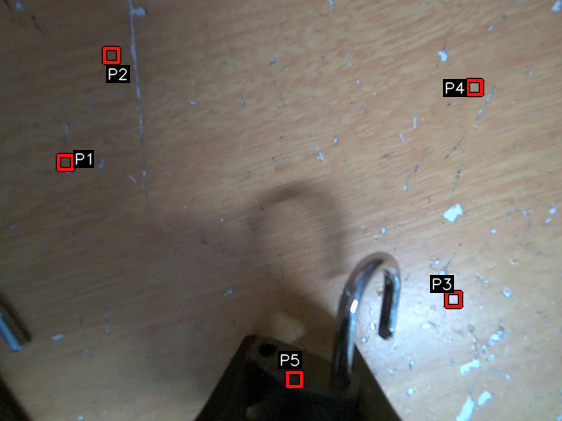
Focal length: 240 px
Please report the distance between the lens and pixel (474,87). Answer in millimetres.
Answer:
88 millimeters
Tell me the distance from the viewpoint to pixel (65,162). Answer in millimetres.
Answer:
98 millimeters
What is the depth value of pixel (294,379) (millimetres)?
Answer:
69 millimeters
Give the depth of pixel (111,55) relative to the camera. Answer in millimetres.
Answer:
94 millimeters
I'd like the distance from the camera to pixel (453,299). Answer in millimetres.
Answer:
93 millimeters
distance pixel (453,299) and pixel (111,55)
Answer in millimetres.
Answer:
162 millimeters
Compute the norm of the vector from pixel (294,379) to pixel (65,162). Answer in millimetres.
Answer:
112 millimeters
